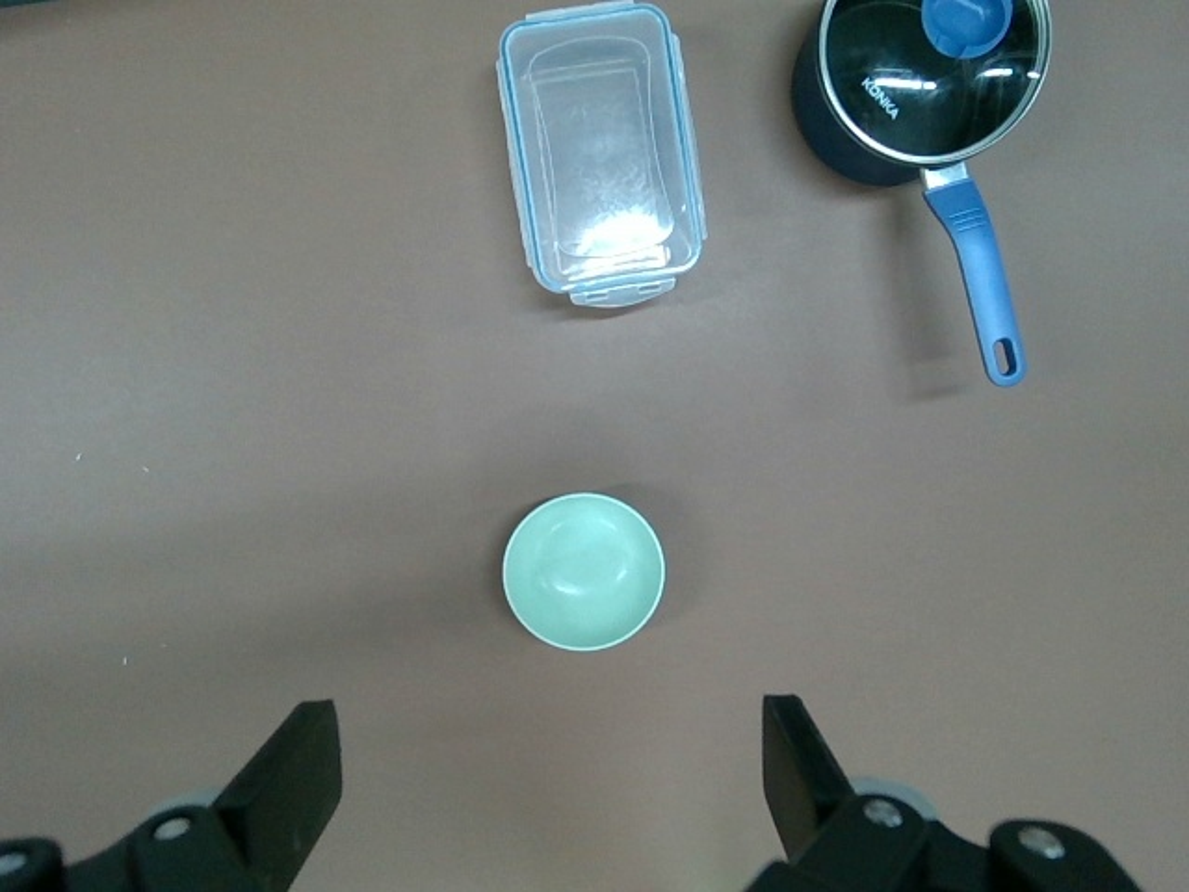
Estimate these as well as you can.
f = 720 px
**Question:** If the robot kept only the left half of the image, would the blue handle still be visible?
**Answer:** no

**Question:** Someone sees this photo reflected in a mirror. Which half, right or left, should they look at to find the blue handle?
**Answer:** left

